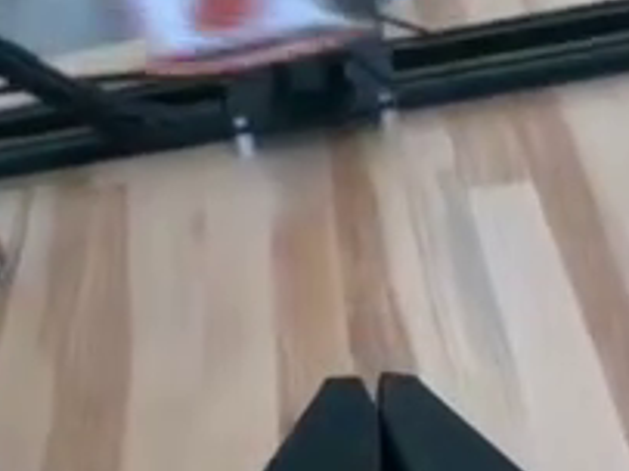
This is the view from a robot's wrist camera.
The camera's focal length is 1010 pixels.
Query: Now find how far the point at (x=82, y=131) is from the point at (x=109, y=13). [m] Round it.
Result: 2.22
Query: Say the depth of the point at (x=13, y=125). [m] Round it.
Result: 0.80
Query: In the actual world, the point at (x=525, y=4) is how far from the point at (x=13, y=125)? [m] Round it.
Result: 0.43
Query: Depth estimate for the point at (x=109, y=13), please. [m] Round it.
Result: 2.89
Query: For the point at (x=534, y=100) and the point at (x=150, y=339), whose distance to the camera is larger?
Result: point at (x=534, y=100)
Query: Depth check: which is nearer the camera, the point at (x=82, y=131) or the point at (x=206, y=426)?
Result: point at (x=206, y=426)
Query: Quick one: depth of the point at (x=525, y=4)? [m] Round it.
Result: 0.85
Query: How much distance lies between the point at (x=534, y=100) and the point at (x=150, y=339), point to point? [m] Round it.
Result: 0.33
